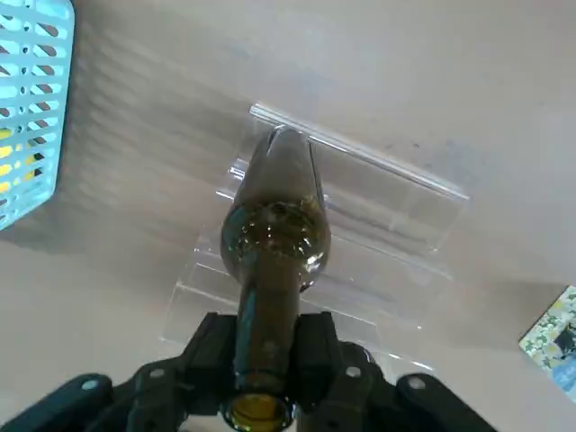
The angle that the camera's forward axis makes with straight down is 21°.
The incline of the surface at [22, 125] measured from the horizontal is 84°.
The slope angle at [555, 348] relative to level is 84°.
